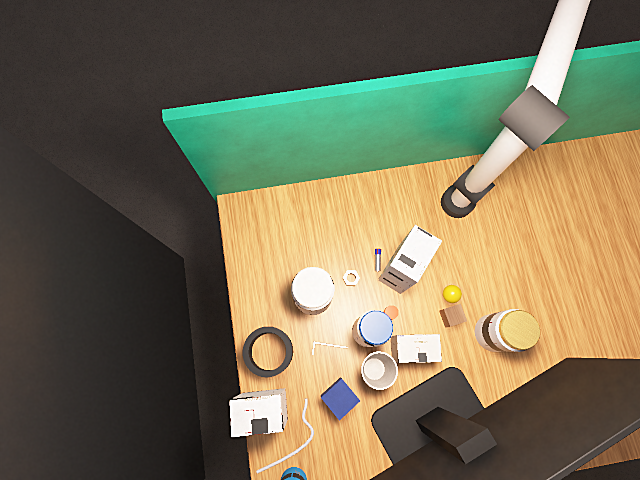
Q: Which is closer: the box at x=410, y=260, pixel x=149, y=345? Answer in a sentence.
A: The box at x=410, y=260 is nearer.
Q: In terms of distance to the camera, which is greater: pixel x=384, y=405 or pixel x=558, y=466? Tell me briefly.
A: Probably pixel x=384, y=405.
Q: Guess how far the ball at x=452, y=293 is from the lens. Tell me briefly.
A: Looks like 941 mm.
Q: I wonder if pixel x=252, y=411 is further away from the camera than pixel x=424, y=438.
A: No
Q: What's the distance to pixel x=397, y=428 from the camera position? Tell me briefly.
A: Close to 902 mm.
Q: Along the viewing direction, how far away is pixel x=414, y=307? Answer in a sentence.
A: I'd say 972 mm.
